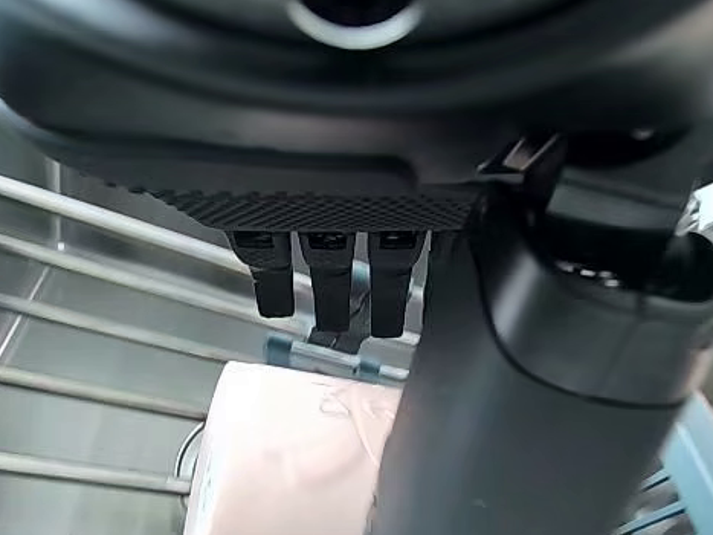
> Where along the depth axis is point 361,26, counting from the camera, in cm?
It's about 4.8 cm away.
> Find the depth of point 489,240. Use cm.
The camera is 6.1 cm from point 489,240.
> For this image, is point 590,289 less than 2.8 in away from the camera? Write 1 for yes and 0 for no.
1
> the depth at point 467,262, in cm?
Looks like 6.4 cm.
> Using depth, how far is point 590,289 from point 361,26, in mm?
I get 38 mm.
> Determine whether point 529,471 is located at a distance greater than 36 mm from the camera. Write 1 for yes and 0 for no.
1
